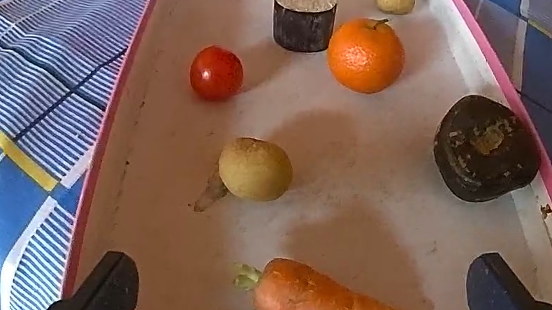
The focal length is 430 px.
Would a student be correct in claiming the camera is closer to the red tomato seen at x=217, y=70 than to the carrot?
no
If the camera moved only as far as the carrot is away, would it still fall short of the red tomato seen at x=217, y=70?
yes
